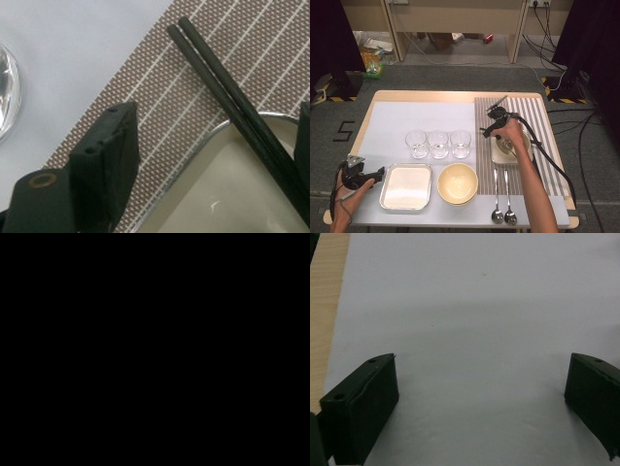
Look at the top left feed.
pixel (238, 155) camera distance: 0.129 m
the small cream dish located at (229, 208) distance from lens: 0.128 m
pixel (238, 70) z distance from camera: 0.131 m
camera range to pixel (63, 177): 0.069 m
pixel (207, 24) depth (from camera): 0.135 m
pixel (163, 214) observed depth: 0.134 m
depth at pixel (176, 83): 0.137 m
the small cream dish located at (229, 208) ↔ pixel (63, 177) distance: 0.084 m
